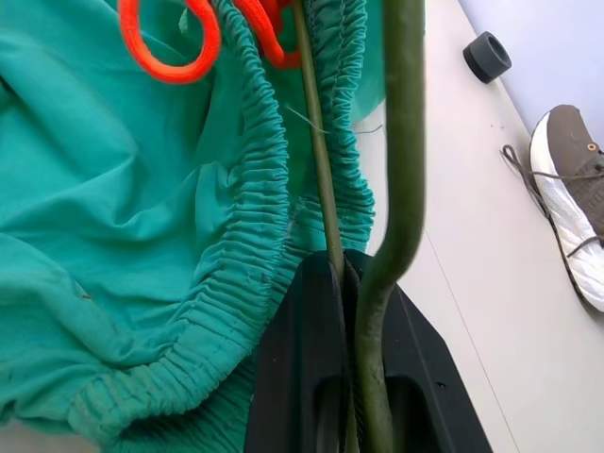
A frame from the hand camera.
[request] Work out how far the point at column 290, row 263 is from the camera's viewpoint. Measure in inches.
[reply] About 3.6 inches.
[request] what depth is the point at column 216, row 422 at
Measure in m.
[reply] About 0.081 meters.
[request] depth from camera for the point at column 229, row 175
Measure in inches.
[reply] About 3.9 inches.
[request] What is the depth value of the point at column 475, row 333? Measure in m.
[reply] About 0.283 meters.
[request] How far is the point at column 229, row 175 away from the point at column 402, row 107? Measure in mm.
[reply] About 59 millimeters.
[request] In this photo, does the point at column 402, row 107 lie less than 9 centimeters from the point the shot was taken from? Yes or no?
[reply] Yes.
